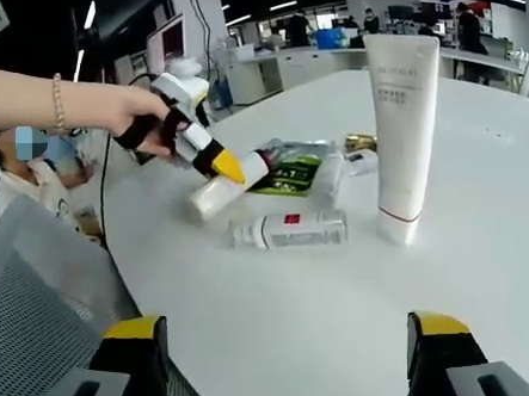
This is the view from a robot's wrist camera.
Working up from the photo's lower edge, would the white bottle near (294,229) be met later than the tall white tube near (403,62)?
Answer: no
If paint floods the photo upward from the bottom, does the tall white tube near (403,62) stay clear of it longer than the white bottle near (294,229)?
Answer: yes
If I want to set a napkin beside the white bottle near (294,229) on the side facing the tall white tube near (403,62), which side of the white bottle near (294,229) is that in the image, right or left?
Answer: right
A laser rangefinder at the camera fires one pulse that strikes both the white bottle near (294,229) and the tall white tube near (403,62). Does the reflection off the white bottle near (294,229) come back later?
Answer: yes
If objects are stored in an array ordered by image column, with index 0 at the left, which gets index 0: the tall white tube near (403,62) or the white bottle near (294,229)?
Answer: the white bottle
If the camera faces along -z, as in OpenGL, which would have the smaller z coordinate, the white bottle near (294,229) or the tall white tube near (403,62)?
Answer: the white bottle
